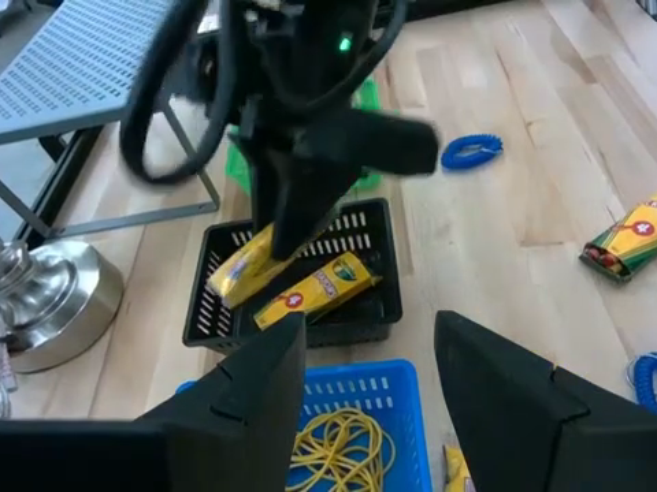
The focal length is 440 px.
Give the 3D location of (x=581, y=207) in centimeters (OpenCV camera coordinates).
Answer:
(21.4, -3.3, 37.2)

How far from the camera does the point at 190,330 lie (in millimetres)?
317

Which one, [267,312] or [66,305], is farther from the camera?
[66,305]

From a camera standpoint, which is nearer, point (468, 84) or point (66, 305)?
point (66, 305)

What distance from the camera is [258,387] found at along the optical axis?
6.7 centimetres

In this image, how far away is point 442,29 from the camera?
23.82 inches

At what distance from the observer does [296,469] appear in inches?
11.20

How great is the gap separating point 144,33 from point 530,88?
0.417m

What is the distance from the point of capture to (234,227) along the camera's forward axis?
371 millimetres

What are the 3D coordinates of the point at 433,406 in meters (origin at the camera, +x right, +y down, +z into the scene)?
(0.071, 0.109, 0.297)

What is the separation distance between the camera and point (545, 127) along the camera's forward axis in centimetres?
44.1

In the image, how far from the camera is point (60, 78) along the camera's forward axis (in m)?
0.436

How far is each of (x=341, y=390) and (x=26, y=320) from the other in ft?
0.905

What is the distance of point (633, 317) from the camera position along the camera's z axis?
305 millimetres

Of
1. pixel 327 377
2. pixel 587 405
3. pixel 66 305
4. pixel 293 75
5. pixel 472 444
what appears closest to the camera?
pixel 587 405

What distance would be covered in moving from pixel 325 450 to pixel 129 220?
34.0 centimetres

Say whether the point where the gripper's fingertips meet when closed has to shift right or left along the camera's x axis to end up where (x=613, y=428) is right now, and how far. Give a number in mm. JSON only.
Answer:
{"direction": "right", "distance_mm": 23}

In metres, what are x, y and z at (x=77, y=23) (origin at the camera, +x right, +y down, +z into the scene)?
(-0.300, -0.265, 0.529)

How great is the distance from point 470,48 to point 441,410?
1.506 feet

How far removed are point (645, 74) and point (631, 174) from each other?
157 millimetres

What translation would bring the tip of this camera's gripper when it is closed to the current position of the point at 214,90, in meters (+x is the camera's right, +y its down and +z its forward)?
(-0.068, -0.098, 0.114)

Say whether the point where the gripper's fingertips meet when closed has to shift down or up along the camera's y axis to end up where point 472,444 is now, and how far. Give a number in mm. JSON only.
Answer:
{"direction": "down", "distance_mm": 18}

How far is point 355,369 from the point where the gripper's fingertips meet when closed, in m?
0.165

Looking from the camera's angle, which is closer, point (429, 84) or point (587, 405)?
point (587, 405)

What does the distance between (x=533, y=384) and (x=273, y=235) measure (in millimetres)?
226

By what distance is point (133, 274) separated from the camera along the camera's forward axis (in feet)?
1.434

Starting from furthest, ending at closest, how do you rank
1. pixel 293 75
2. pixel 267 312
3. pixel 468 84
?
pixel 468 84 > pixel 267 312 > pixel 293 75
